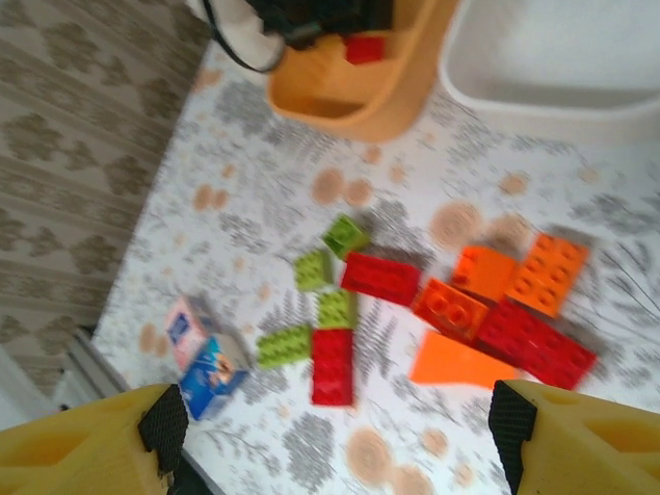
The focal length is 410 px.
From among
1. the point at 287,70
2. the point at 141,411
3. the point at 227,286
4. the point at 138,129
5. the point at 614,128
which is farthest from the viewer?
the point at 138,129

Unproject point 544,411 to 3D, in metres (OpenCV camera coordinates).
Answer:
(0.039, 0.030, 0.073)

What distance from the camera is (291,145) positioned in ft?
1.539

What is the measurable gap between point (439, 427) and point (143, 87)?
2.177 ft

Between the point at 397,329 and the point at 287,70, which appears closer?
the point at 397,329

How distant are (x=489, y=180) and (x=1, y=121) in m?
0.621

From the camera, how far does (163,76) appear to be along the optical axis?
0.680m

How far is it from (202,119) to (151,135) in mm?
140

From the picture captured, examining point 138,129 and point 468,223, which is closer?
point 468,223

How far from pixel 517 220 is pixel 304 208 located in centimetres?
21.4

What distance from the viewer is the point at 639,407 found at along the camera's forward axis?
0.749ft

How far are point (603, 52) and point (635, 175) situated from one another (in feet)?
0.320

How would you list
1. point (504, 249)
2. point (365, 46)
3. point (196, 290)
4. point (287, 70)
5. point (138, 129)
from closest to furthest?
1. point (504, 249)
2. point (365, 46)
3. point (287, 70)
4. point (196, 290)
5. point (138, 129)

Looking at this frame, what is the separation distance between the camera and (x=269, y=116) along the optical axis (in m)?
0.508

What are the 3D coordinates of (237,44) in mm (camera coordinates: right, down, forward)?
(-102, -223, 443)

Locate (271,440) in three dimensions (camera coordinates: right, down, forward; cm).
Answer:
(-5.4, 18.0, 37.8)

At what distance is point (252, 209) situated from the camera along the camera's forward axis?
48.2 centimetres

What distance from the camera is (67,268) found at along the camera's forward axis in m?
0.646

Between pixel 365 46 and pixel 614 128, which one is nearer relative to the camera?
pixel 614 128

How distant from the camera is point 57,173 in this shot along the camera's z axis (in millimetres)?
605

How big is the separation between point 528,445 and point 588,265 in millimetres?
226

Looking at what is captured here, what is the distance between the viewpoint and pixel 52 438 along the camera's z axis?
0.069 metres

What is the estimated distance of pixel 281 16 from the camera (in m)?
0.316
